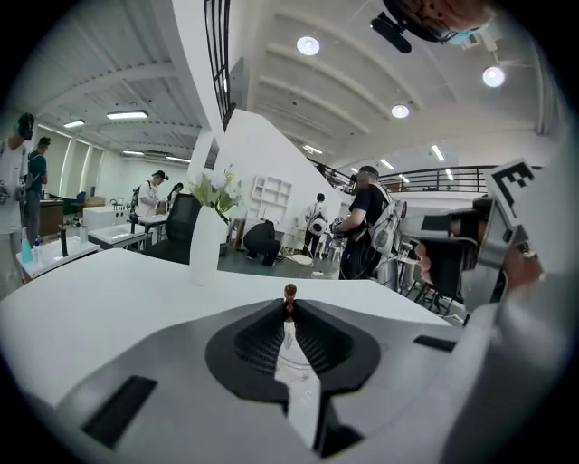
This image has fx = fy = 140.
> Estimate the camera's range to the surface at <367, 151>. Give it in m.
6.232
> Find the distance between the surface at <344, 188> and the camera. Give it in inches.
279.2
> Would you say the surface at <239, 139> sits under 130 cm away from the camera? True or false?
false
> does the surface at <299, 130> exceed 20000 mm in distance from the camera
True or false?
false
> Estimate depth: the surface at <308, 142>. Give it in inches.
308.6
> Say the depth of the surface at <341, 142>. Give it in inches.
283.1
